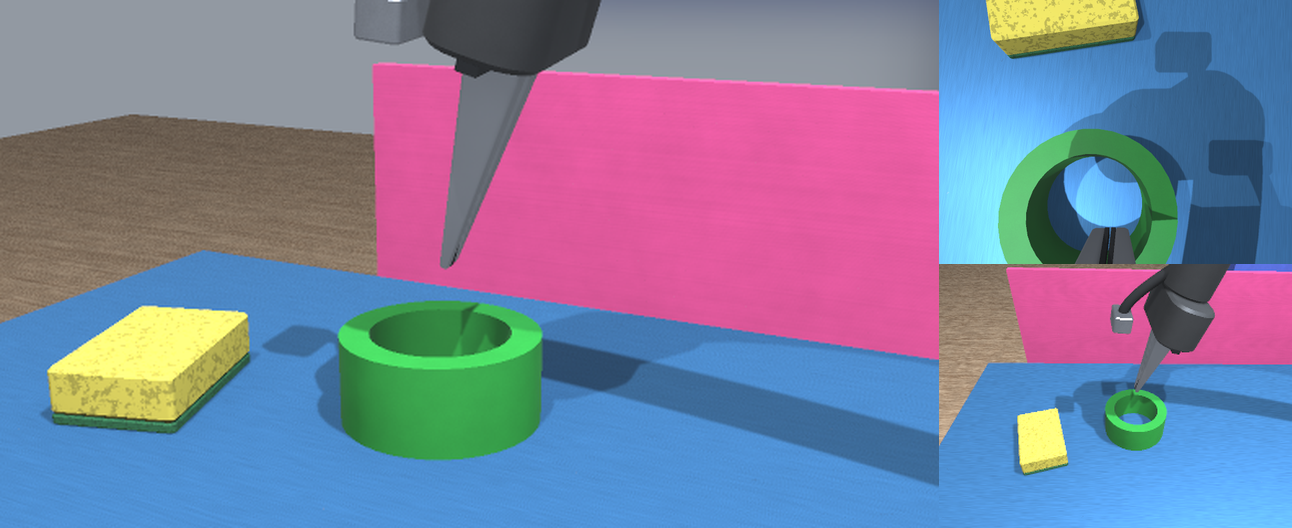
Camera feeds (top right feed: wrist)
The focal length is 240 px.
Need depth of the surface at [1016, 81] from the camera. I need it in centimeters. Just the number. 20.3
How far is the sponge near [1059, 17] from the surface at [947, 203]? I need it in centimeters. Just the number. 16.7
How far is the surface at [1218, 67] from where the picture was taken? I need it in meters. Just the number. 0.208
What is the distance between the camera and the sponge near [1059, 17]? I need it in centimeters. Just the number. 17.7
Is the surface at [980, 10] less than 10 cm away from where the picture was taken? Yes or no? no
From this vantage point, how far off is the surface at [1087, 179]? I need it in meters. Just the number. 0.193
